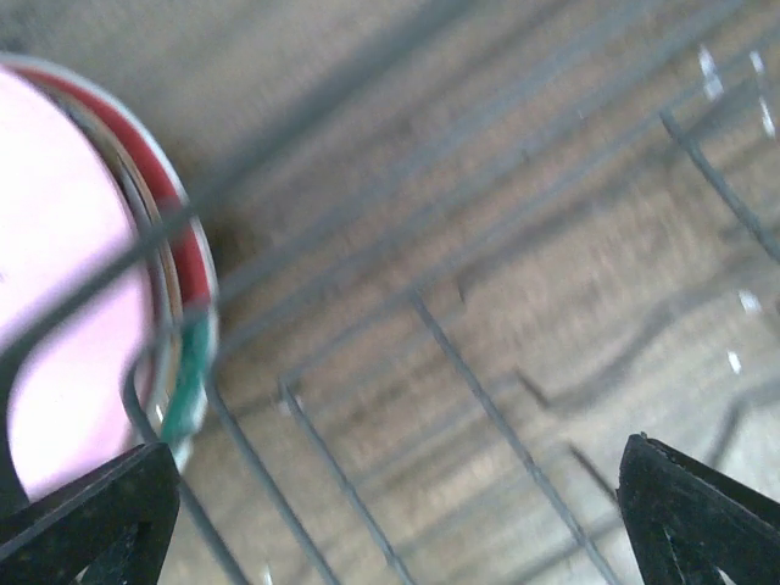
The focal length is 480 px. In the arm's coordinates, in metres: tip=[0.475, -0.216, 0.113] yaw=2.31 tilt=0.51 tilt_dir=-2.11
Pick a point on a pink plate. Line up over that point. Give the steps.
Pink plate: at (63, 213)
Going straight down, the gripper lands at: (437, 396)
Gap right in the image ≈ -0.139 m
Gap up in the image ≈ 0.073 m
Image right, in the arm's axes = (cos(yaw), sin(yaw)) = (cos(2.31), sin(2.31)) = (-0.674, 0.739)
Image up, in the arm's axes = (-sin(yaw), cos(yaw)) = (-0.739, -0.674)
Move = gap right × image right + gap up × image up = -0.139 × (-0.674, 0.739) + 0.073 × (-0.739, -0.674) = (0.040, -0.152) m
Goal = tip + move = (0.475, -0.216) + (0.040, -0.152) = (0.515, -0.368) m
Distance to move = √(0.040² + (-0.152)²) = 0.157 m
Lined up to begin with (within 0.02 m)? 0.157 ≥ 0.02, so no
